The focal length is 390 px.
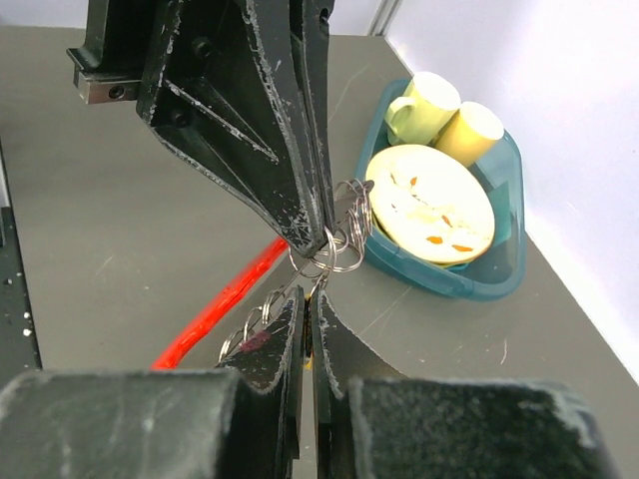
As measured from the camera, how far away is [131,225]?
0.445m

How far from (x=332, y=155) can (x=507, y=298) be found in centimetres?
34.3

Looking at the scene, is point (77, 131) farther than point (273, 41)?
Yes

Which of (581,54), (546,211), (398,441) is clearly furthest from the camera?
(546,211)

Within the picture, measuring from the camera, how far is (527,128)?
66.5 centimetres

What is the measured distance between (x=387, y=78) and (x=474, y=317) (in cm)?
50.0

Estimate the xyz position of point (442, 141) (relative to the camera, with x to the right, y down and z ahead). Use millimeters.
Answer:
(199, -164, 628)

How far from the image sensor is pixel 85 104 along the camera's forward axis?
50.8cm

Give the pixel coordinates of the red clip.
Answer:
(222, 299)

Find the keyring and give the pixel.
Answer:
(342, 249)

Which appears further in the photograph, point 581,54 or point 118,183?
point 581,54

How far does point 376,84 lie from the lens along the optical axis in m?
0.754

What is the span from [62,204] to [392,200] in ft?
1.338

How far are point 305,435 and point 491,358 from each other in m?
0.488

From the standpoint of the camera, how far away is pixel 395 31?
2.819 ft

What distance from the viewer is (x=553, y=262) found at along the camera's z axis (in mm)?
658

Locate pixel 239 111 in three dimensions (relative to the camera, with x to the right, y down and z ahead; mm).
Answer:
(-29, -47, 139)

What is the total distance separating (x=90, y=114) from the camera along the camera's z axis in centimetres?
50.2

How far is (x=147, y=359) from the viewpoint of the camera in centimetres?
37.9
